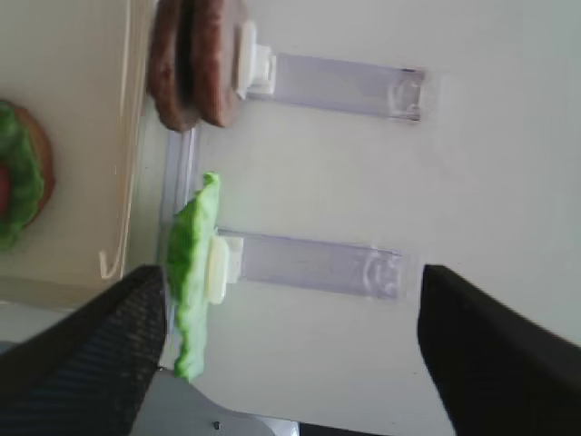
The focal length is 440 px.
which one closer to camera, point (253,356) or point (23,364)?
Point (23,364)

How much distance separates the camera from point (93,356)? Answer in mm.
82 mm

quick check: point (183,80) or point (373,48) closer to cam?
Point (183,80)

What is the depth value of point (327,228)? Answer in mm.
309 mm

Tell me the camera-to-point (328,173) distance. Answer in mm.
307 mm

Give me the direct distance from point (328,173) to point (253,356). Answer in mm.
140 mm

